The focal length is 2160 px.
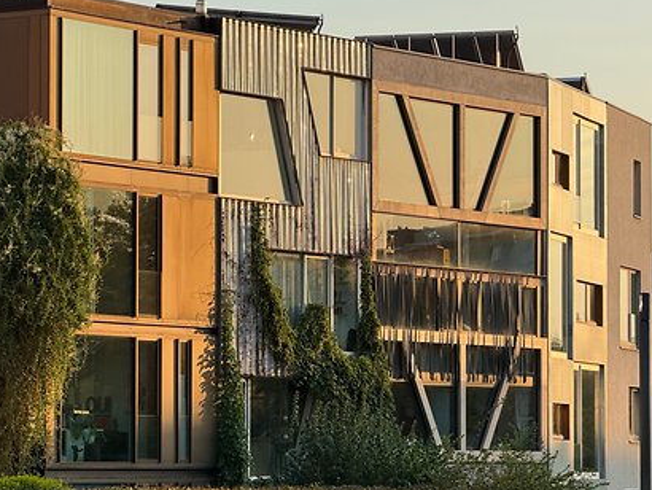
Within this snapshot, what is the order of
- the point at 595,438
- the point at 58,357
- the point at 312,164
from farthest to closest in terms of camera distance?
the point at 595,438, the point at 312,164, the point at 58,357

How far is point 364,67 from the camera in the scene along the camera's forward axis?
44245mm

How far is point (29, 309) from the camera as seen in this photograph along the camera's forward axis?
35316 mm

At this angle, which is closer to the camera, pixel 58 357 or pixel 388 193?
pixel 58 357

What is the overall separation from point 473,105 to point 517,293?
14.2 feet

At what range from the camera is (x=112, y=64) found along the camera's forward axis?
38.9 m

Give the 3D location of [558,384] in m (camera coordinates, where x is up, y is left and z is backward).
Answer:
(-3.19, -5.34, -49.64)

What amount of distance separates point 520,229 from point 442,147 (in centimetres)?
326

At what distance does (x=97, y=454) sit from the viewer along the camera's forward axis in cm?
3842

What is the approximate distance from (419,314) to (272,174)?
4.91 m

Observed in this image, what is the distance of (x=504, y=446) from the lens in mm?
40959

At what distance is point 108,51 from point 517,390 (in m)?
13.8

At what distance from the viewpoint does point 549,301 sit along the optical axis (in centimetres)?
4893

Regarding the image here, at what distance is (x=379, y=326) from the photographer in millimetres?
43598

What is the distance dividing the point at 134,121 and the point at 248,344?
16.6ft

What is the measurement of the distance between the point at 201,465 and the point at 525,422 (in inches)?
411

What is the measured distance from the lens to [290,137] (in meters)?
42.5

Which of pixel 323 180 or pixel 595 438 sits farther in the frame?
pixel 595 438

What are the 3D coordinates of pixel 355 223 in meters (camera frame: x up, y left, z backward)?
(0.44, -0.60, -43.85)

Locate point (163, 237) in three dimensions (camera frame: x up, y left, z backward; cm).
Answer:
(13, 300, -3962)

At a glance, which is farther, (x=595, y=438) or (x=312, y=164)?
(x=595, y=438)

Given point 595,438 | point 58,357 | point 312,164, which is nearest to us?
point 58,357

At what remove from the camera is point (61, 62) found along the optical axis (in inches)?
1492
